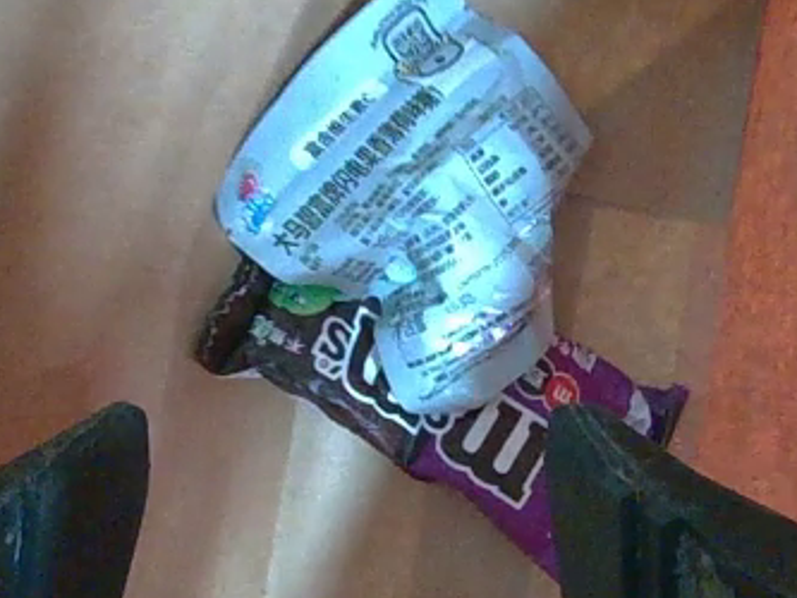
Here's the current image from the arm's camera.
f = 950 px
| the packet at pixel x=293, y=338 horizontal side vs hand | left |
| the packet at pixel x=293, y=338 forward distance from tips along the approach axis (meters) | 0.067 |
